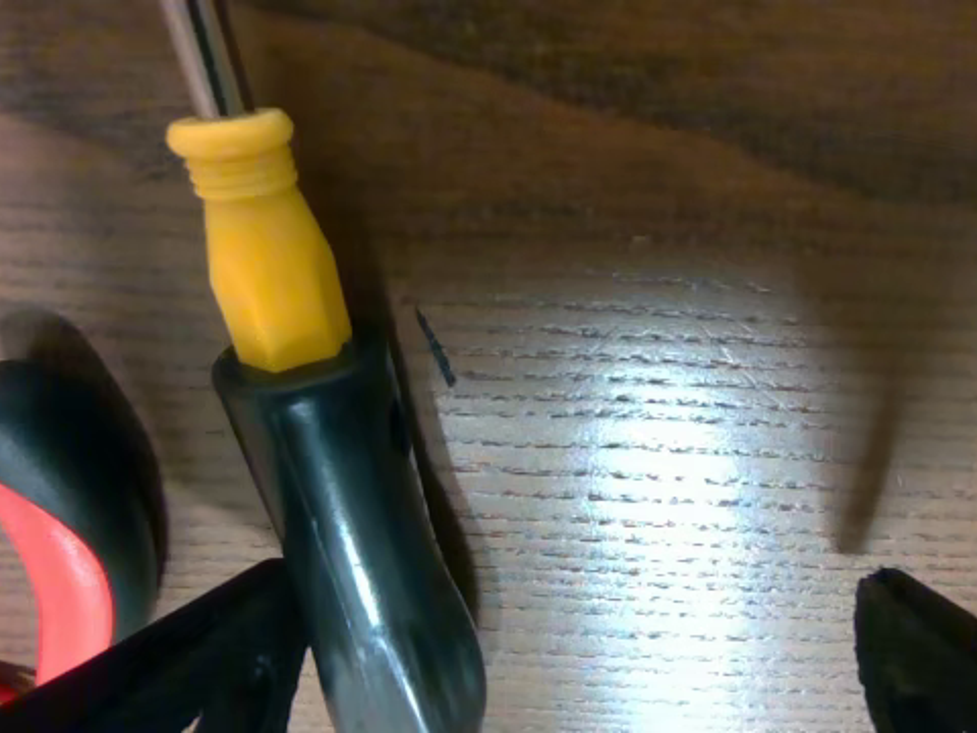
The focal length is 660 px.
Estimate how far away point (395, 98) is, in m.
0.068
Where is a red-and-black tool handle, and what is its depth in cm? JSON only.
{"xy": [39, 444], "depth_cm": 7.7}
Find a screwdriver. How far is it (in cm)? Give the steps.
Location: (302, 373)
Edge pixels: (219, 395), (385, 344)
Span in the image = sqrt((385 - 219)^2 + (395 - 344)^2) = 174 px
Physical span: about 1.8 cm
Depth = focal length * physical span / span in the image = 660 * 1.8 / 174 = 6.8 cm
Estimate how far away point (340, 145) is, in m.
0.071
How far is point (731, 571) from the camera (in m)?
0.105
